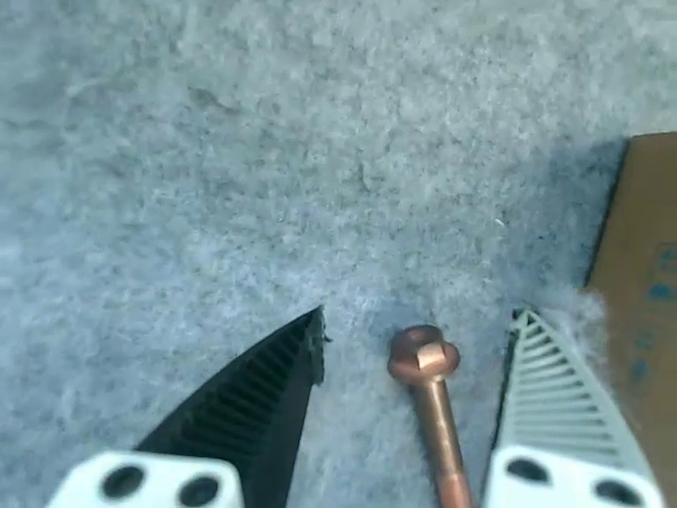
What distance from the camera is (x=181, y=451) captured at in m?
0.084

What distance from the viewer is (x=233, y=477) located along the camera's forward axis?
0.245ft

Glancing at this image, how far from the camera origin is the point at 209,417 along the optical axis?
0.092m

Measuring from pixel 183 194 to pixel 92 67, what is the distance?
37 millimetres

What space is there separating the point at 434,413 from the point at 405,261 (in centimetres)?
4.5

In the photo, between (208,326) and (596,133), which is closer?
(208,326)

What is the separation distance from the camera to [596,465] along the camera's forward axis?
71mm

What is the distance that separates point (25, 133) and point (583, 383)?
0.135m

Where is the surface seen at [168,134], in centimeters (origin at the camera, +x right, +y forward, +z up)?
(-4.3, 12.2, 3.0)

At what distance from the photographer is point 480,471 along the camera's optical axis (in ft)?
0.511

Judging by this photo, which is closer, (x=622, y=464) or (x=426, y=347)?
(x=622, y=464)

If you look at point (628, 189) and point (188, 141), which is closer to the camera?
point (188, 141)

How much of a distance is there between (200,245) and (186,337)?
2.5cm

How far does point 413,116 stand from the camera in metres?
0.138

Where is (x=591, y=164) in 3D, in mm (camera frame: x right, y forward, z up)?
(81, 154, 29)

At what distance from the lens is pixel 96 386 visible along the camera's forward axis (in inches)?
4.89

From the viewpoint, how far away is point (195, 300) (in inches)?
5.04

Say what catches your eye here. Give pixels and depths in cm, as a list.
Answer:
- loose copper bolt (431,406): 13.8 cm
